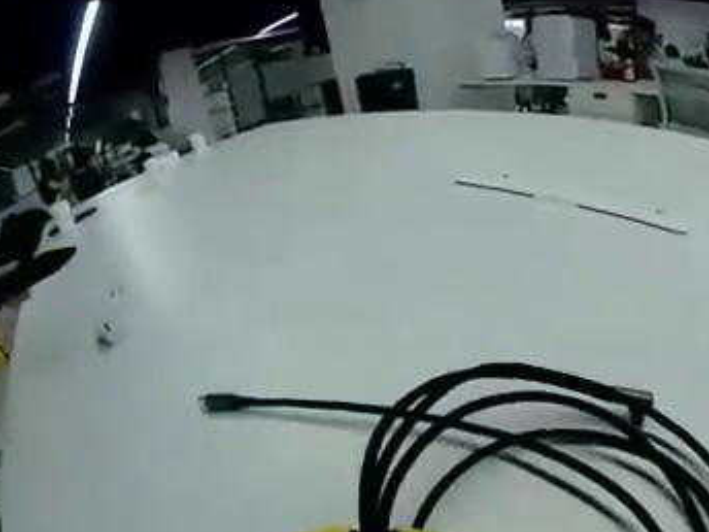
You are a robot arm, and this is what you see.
Query: Measure the surface at (619, 118) to the surface at (69, 223), straight line.
A: 543.5 centimetres
B: 368.7 centimetres
C: 250.1 centimetres
D: 169.7 centimetres
Result: C
Query: Along the viewing direction, how far away is the surface at (479, 15)?
A: 2431.6 centimetres
B: 1219.0 centimetres
C: 611.1 centimetres
D: 306.3 centimetres
Result: D
Query: Tell me the distance between the camera and the surface at (619, 118).
A: 194.7 centimetres
B: 88.7 centimetres
C: 427.7 centimetres
D: 939.5 centimetres
Result: A
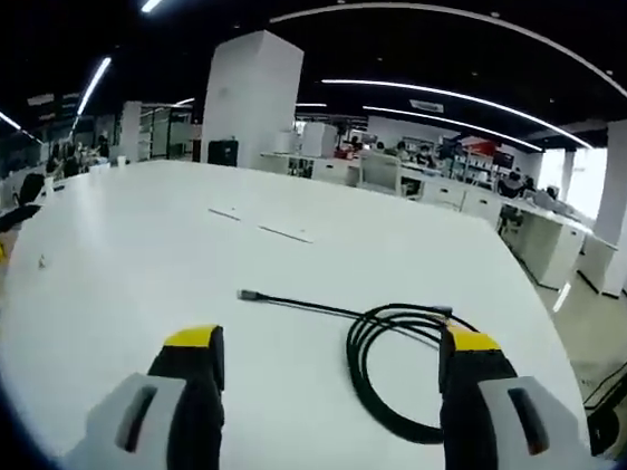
Query: Measure the surface at (463, 114) to the surface at (319, 303), straight line.
A: 1020.3 centimetres
B: 617.7 centimetres
Result: B
Query: Along the viewing direction, how far away is the surface at (319, 303)?
A: 121.6 centimetres
B: 57.9 centimetres
C: 255.2 centimetres
D: 27.6 centimetres
Result: D
Query: Tell me the distance between the camera and the surface at (269, 59).
A: 698.2 centimetres
B: 266.4 centimetres
C: 1130.4 centimetres
D: 431.3 centimetres
Result: B
